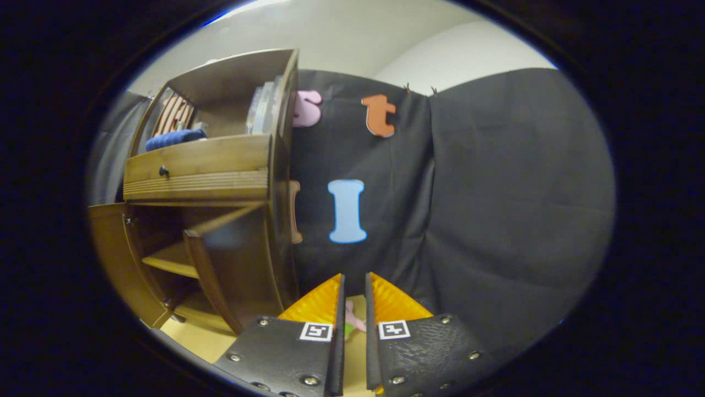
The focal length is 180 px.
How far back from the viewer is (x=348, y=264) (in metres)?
0.74

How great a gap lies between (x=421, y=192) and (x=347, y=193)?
0.38m

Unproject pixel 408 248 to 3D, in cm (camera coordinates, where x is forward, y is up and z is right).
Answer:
(84.0, -25.9, 27.8)

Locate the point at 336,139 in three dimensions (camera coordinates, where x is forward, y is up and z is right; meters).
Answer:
(0.710, 0.311, -0.076)

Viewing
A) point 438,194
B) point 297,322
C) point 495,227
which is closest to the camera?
point 297,322

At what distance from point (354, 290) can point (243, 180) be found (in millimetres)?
737

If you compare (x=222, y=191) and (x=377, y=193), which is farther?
(x=377, y=193)

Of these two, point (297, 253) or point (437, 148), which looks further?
point (437, 148)

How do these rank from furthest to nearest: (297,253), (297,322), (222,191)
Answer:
1. (297,253)
2. (222,191)
3. (297,322)

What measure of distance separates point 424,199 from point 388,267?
42.7 centimetres

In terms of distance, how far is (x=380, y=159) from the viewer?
77.2 centimetres

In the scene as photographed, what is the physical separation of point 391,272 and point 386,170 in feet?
1.88

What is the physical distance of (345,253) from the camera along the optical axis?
734mm

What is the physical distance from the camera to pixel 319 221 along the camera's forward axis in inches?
27.49

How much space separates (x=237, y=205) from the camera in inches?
10.99

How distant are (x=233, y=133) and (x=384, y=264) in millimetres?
949

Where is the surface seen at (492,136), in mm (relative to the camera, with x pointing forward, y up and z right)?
(512, 313, 571)

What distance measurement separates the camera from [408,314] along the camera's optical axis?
0.08m

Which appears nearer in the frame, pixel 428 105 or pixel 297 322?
pixel 297 322

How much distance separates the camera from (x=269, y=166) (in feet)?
0.98

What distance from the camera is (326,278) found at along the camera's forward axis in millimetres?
715

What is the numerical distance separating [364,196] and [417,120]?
574mm

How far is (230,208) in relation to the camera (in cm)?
27.6
